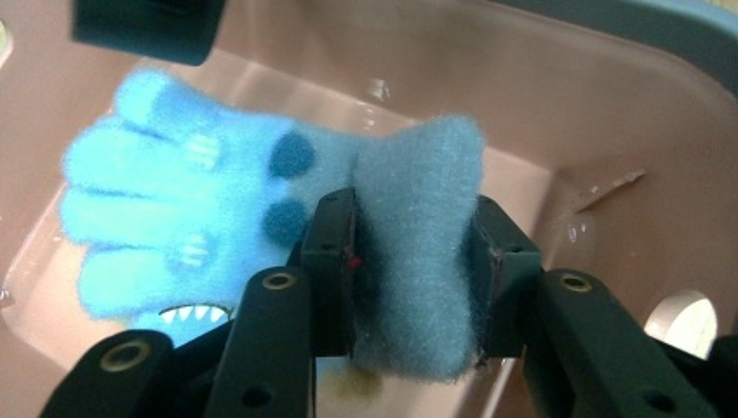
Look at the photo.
Q1. How far away from the viewer does the pink bin at column 559, row 105 sit?
A1. 125mm

Q2. How far away from the viewer does the fluffy blue glove at column 263, row 216 sit?
A2. 93mm

Q3. How far away from the viewer does the surface at column 65, row 47 sit?
A3. 177mm

